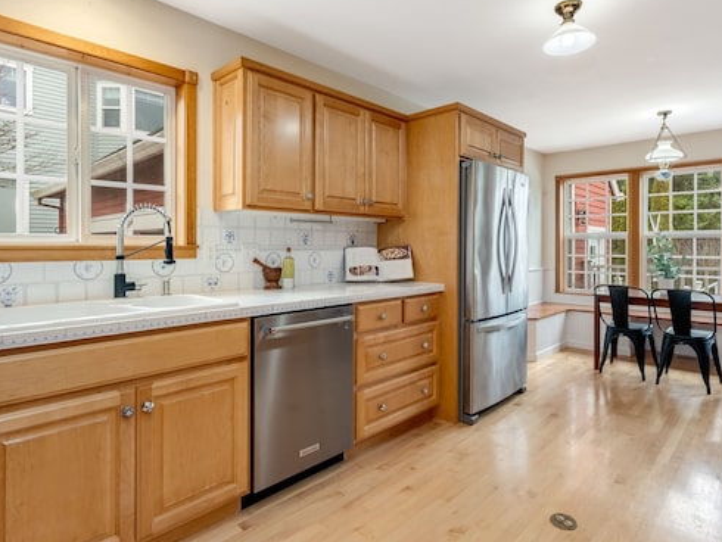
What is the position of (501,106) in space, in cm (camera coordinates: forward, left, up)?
(383, -124, 144)

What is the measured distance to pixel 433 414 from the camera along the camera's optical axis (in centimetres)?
313

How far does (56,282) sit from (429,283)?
2083 mm

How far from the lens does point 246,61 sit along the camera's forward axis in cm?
233

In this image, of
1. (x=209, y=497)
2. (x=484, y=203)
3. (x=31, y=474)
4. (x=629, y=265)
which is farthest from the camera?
(x=629, y=265)

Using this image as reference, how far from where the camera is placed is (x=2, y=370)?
1.42 metres

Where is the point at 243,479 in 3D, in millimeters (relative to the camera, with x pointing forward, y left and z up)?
(2030, 508, -915)

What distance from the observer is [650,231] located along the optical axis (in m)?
4.83

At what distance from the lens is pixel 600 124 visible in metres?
4.23

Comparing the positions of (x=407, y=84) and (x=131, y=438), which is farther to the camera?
(x=407, y=84)

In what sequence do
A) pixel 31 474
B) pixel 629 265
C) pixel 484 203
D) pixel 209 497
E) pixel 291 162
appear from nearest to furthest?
1. pixel 31 474
2. pixel 209 497
3. pixel 291 162
4. pixel 484 203
5. pixel 629 265

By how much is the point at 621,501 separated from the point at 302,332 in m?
1.68

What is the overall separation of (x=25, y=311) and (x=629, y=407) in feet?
12.1

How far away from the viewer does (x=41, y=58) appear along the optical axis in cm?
207

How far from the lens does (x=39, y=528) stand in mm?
1515

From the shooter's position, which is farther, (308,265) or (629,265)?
(629,265)

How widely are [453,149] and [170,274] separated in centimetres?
191

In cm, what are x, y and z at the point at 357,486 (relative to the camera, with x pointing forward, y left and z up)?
(228, 1, -108)

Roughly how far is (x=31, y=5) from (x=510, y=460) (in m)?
3.18

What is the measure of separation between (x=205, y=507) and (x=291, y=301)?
3.00ft

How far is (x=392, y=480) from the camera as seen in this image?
2.32m

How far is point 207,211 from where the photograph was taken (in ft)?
8.37

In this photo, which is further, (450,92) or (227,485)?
(450,92)
